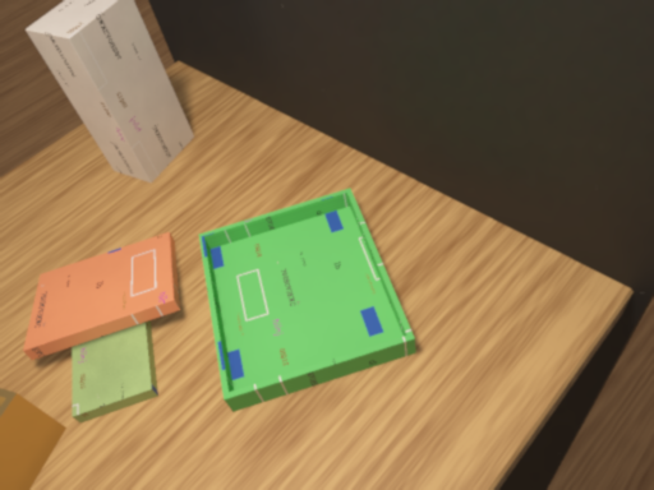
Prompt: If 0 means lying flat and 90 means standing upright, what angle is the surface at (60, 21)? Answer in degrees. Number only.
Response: 0

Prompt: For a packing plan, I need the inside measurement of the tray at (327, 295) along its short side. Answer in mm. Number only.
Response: 113

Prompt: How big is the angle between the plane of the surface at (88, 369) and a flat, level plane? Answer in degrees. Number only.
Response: 0

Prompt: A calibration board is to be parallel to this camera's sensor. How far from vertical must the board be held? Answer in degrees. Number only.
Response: 50

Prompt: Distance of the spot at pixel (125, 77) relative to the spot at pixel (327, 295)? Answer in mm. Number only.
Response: 235

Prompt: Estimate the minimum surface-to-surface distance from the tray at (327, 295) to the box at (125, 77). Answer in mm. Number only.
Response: 104

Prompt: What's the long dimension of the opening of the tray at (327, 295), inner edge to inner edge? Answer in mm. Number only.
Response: 130

